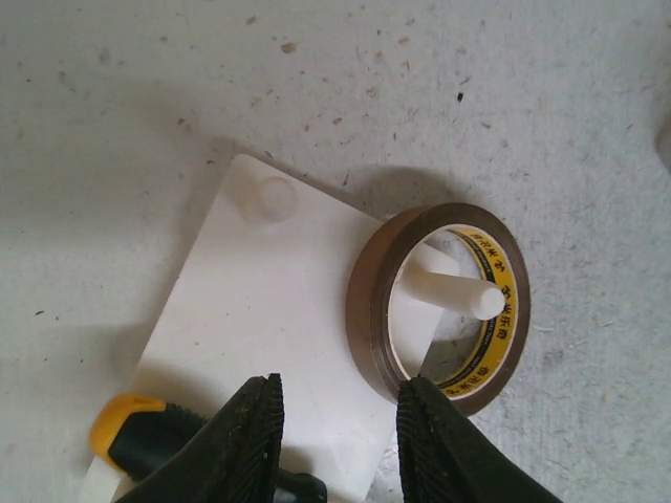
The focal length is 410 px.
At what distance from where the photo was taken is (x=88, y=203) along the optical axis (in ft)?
0.567

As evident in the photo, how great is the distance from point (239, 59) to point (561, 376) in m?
0.245

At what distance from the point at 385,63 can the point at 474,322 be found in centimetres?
14.4

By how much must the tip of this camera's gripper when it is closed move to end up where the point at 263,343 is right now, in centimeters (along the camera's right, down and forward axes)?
(-3.6, 0.5, 8.9)

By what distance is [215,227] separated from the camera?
6.85 inches

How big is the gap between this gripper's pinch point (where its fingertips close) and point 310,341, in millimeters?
96

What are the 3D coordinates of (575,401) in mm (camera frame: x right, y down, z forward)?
(140, 87, 243)

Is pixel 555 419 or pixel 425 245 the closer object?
pixel 425 245

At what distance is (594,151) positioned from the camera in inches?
9.45

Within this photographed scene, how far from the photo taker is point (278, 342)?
0.611ft

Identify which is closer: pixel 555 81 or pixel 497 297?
pixel 497 297

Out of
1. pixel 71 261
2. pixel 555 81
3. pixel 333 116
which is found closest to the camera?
pixel 71 261

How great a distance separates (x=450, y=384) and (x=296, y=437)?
3.13 inches

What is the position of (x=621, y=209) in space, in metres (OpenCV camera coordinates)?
(0.170, -0.029, 0.247)

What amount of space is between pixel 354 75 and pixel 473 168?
79 mm

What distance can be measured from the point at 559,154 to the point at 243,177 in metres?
0.179

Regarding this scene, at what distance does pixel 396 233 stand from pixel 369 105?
7.2cm

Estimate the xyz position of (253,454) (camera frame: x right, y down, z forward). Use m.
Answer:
(-0.015, 0.034, 0.070)

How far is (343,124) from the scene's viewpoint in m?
0.200

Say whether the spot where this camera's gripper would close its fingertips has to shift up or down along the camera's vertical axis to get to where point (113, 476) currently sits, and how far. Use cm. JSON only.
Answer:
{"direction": "down", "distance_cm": 6.3}

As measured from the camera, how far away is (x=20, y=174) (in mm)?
166

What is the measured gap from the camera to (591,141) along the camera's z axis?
9.41 inches

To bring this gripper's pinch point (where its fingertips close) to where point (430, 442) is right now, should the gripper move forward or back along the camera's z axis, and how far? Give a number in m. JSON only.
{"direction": "back", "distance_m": 0.023}

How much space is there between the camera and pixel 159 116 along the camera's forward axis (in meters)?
0.179

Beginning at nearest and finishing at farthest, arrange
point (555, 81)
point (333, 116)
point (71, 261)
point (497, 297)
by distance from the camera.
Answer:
1. point (497, 297)
2. point (71, 261)
3. point (333, 116)
4. point (555, 81)

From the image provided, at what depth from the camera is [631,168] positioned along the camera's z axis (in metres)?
0.248

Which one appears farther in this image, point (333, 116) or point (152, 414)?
point (333, 116)
